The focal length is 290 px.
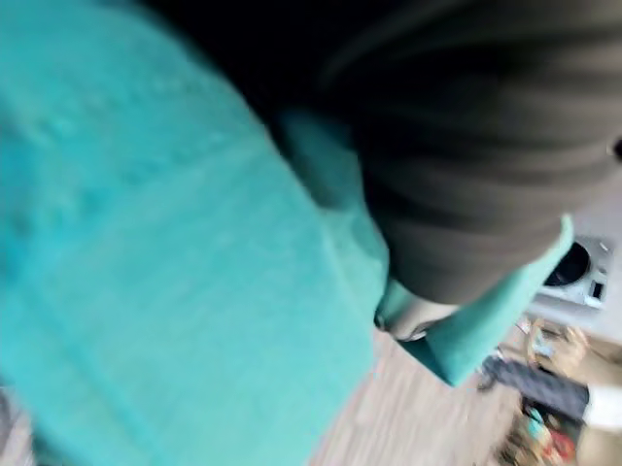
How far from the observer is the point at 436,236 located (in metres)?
0.074

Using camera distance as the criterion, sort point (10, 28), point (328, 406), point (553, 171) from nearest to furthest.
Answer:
1. point (10, 28)
2. point (553, 171)
3. point (328, 406)

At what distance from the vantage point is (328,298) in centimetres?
7.2

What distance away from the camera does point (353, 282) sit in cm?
7.6

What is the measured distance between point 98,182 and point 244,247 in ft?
0.086

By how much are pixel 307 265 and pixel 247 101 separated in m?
0.038

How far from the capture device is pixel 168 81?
5.2cm

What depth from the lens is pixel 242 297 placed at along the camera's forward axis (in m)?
0.062

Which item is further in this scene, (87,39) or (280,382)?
(280,382)

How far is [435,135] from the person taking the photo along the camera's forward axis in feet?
0.207

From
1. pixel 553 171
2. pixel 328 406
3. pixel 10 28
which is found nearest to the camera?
pixel 10 28

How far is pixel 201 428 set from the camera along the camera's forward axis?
0.057m

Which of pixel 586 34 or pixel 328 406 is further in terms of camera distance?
pixel 328 406

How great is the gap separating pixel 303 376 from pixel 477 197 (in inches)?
2.29

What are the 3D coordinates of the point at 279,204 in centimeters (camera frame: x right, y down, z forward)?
(-0.9, -0.8, 6.3)

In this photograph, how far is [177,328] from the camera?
2.14 inches

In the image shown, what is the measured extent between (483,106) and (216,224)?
0.056 m

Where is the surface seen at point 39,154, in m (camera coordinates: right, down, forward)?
(-0.040, -0.012, 0.042)

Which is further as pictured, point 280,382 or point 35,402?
point 280,382

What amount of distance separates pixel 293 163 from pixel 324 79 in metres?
0.022

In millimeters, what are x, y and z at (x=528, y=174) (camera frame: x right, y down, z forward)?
(45, -15, 63)

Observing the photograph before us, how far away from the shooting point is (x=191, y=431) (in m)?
0.056
